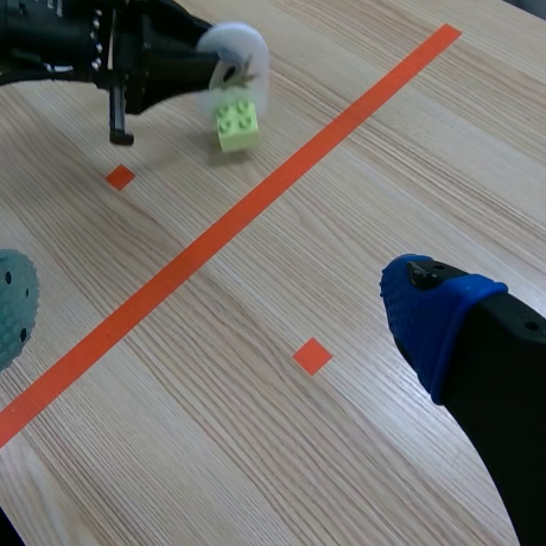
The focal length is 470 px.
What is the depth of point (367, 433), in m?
0.294
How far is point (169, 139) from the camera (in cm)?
40.8
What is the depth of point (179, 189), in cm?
38.5
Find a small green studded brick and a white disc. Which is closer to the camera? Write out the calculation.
Small green studded brick: pixel (236, 119), depth: about 36.2 cm
White disc: pixel (234, 40), depth: about 31.7 cm
Compare the depths: 31.7 < 36.2
Closer to the camera: white disc
